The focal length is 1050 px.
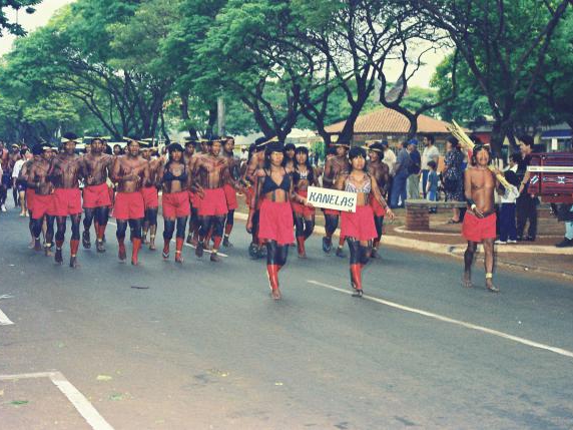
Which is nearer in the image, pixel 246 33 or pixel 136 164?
pixel 136 164

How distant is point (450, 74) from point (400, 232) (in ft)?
92.1

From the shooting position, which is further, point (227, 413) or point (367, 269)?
point (367, 269)

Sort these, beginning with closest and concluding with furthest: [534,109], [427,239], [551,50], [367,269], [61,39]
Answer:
[367,269], [427,239], [551,50], [534,109], [61,39]

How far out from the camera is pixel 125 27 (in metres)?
39.9

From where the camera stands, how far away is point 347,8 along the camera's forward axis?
29.3m

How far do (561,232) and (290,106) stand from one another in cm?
1907

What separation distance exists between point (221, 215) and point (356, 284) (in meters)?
4.47

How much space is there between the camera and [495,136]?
26.3 meters

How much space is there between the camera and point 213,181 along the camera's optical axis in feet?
53.4

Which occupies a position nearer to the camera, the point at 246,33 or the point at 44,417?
the point at 44,417

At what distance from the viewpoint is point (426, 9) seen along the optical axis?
28.6 meters

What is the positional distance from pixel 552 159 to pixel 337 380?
886 centimetres

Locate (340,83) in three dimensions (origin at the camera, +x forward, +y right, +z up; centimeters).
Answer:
(3333, 170, 417)

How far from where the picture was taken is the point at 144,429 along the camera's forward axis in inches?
253

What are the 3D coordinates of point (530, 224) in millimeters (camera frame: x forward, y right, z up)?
(19079, 4424, -164)

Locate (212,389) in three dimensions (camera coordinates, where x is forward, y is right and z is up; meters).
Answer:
(7.49, -0.53, -1.25)

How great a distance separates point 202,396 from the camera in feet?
23.9

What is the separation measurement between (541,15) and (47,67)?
25.2 meters

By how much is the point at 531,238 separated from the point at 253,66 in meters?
16.1

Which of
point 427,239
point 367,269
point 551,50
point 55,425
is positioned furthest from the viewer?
point 551,50

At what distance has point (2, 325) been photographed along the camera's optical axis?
10.2 m

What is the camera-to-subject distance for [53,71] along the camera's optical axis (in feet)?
159
